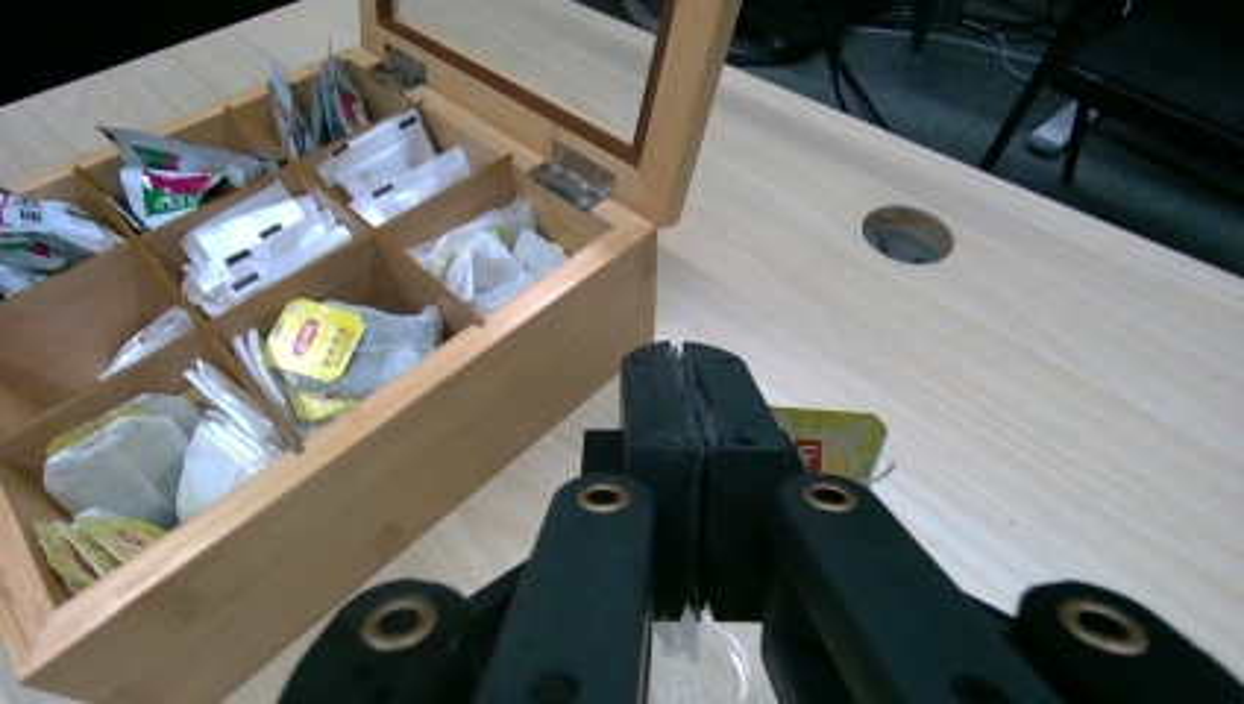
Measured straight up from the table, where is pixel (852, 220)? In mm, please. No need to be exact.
0 mm.
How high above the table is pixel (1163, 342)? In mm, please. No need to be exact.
0 mm.
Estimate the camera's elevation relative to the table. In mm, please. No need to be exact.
241 mm.
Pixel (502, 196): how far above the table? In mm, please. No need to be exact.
61 mm.
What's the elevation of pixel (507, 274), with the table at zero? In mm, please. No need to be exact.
63 mm.
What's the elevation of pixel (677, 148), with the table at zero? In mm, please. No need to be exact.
103 mm.
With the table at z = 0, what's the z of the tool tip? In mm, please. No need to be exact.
148 mm.
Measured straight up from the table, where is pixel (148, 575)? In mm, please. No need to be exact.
75 mm.
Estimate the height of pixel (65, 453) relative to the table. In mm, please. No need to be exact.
65 mm.
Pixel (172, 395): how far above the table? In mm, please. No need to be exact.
62 mm.
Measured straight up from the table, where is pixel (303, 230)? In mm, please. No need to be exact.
64 mm.
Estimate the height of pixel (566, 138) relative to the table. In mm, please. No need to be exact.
86 mm.
